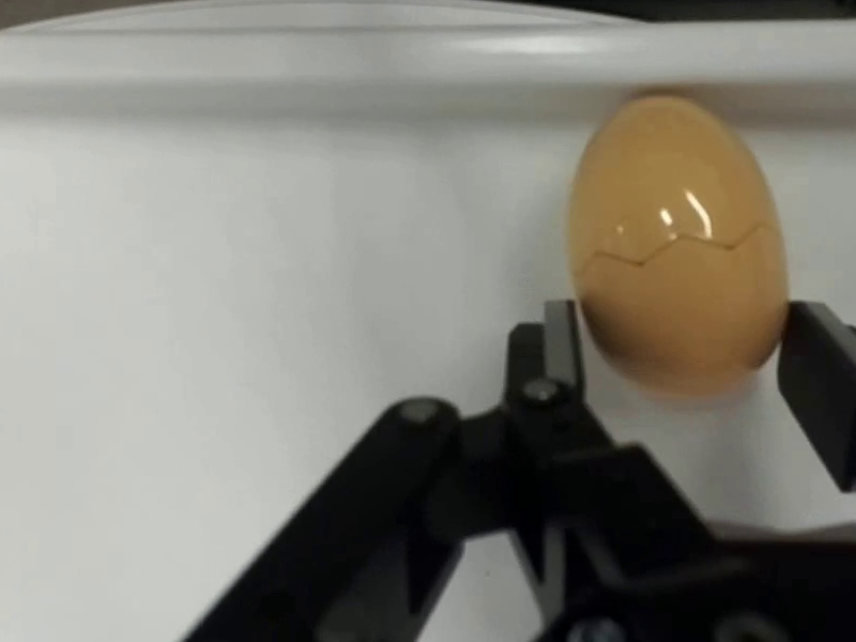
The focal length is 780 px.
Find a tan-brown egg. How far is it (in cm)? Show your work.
Position in the image: (679, 230)
Edges: (662, 94), (689, 398)
Size in the image = √((689 - 662)² + (398 - 94)²) = 305 px
Physical size ≈ 6.7 cm
Distance from the camera = focal length · physical size / size in the image = 780 · 6.7 / 305 = 17.1 cm
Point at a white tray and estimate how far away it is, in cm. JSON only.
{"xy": [172, 59], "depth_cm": 19.3}
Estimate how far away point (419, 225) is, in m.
0.212
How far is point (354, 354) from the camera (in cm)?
21.8
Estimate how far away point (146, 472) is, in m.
0.229
